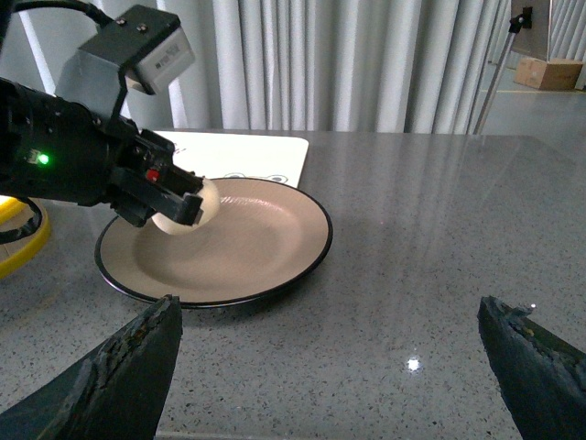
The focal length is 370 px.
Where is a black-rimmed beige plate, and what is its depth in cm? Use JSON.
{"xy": [267, 237], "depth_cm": 39.0}
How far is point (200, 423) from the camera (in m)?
0.234
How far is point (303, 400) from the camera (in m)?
0.250
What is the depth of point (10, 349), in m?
0.284
